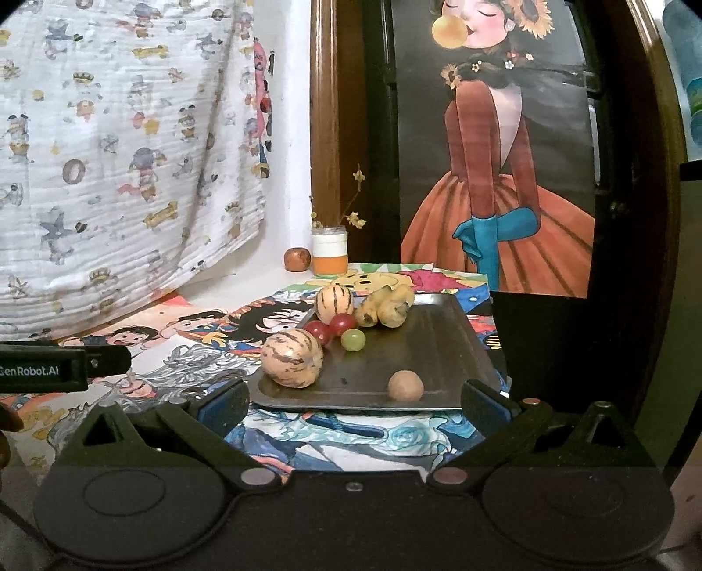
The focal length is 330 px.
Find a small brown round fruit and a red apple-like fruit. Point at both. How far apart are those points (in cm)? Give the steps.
Small brown round fruit: at (406, 387), depth ≈ 22.9 cm
Red apple-like fruit: at (342, 322), depth ≈ 37.9 cm
Offset in the image plane ≈ 6.4 cm
Depth offset = 37.9 − 22.9 = 15.0 cm
Total distance = √(offset in the image plane² + depth offset²) = √(6.4² + 15.0²) = 16.3 cm
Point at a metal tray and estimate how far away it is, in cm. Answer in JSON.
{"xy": [437, 344], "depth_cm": 34.0}
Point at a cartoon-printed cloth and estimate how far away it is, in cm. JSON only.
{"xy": [135, 135], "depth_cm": 35.6}
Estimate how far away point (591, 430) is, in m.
0.063
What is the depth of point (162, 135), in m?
0.402
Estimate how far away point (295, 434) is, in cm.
21.3
